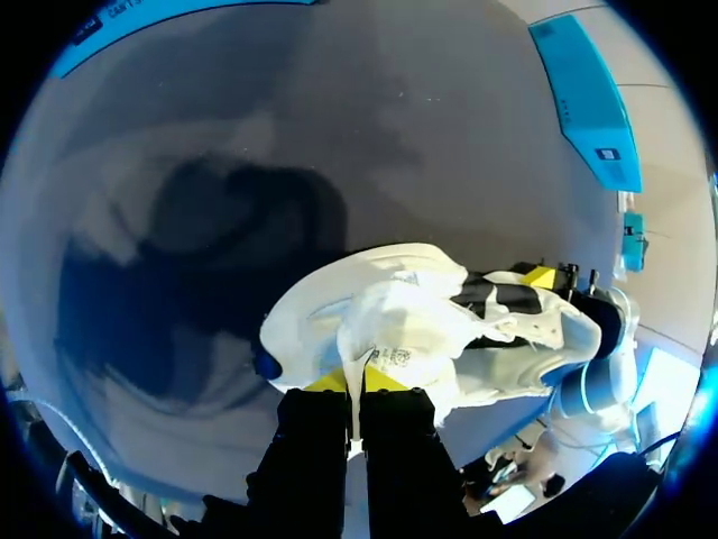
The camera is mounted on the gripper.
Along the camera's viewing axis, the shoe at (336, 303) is 4.5 in out.
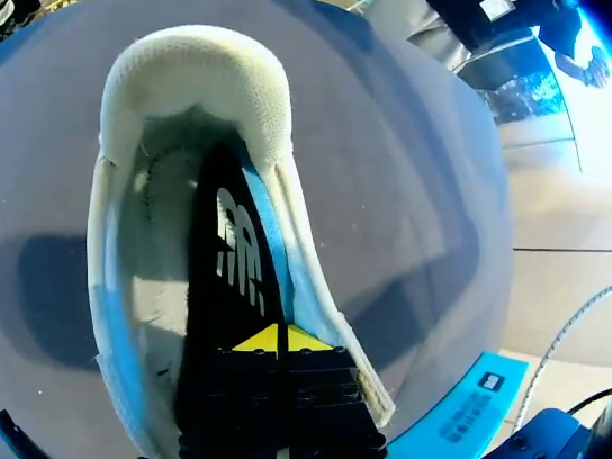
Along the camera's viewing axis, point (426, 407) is 11.1 in out.
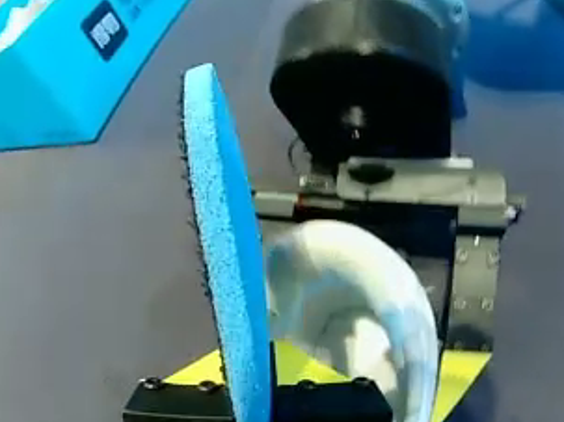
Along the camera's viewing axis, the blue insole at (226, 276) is 2.9 in out.
